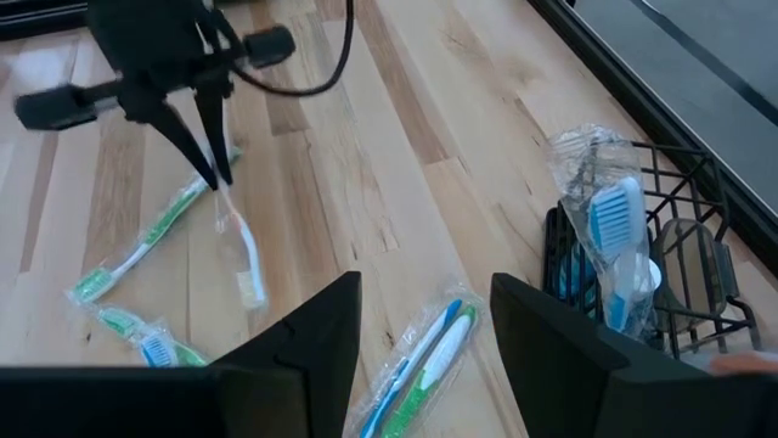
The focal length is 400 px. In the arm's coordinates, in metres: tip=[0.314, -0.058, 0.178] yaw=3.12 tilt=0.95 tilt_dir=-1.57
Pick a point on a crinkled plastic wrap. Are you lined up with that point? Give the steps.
Crinkled plastic wrap: pixel (390, 413)
Spot straight below the gripper: (416, 403)
Offset right in the picture ≈ -0.017 m
Offset up in the picture ≈ -0.006 m
Picture right, in the arm's axes = (cos(yaw), sin(yaw)) = (cos(3.12), sin(3.12)) = (-1.000, 0.022)
Picture up, in the arm's axes = (-sin(yaw), cos(yaw)) = (-0.022, -1.000)
Move = offset right · picture right + offset up · picture up = -0.017 · (-1.000, 0.022) + (-0.006) · (-0.022, -1.000) = (0.017, 0.006) m
New position = tip + move = (0.314, -0.058) + (0.017, 0.006) = (0.331, -0.052) m
Length of the move = √(0.017² + 0.006²) = 0.018 m
Lined up (within 0.02 m)? 0.018 < 0.02, so yes
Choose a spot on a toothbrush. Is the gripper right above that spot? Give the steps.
Toothbrush: pixel (411, 360)
Spot straight below the gripper: (416, 403)
Offset right in the picture ≈ -0.003 m
Offset up in the picture ≈ 0.026 m
Picture right, in the arm's axes = (cos(yaw), sin(yaw)) = (cos(3.12), sin(3.12)) = (-1.000, 0.022)
Picture up, in the arm's axes = (-sin(yaw), cos(yaw)) = (-0.022, -1.000)
Move = offset right · picture right + offset up · picture up = -0.003 · (-1.000, 0.022) + 0.026 · (-0.022, -1.000) = (0.002, -0.026) m
New position = tip + move = (0.314, -0.058) + (0.002, -0.026) = (0.316, -0.084) m
Length of the move = √(0.002² + (-0.026)²) = 0.026 m
Lined up (within 0.02 m)? 0.026 ≥ 0.02, so no
